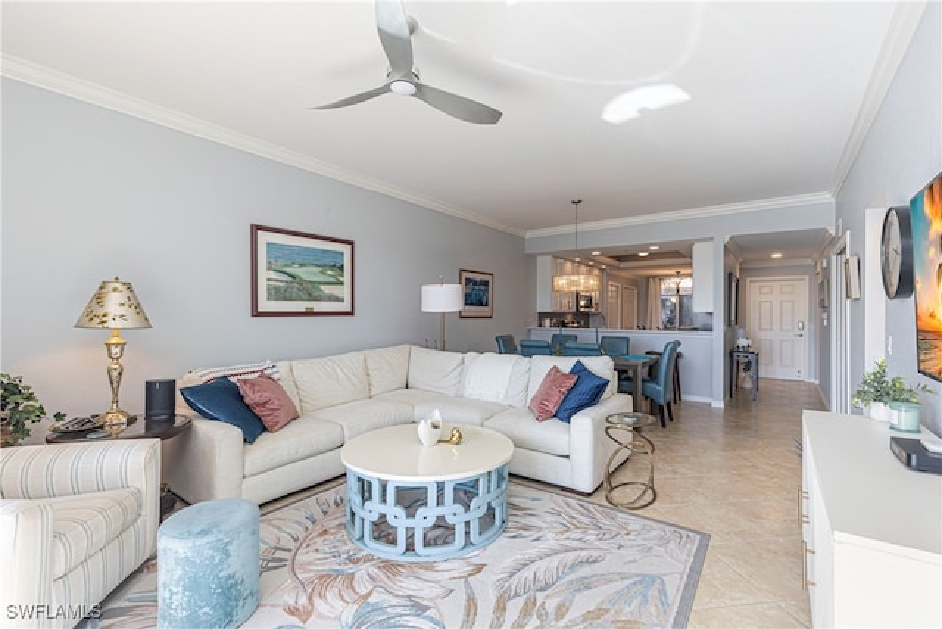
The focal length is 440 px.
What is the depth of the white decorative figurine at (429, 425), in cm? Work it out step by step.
Endpoints: (434, 409), (432, 446)
True span ≈ 22.7 cm
Apparent span = √((434 - 432)² + (446 - 409)²) = 37 px
Depth = focal length × true span / apparent span = 440 × 22.7 / 37 = 269.9 cm
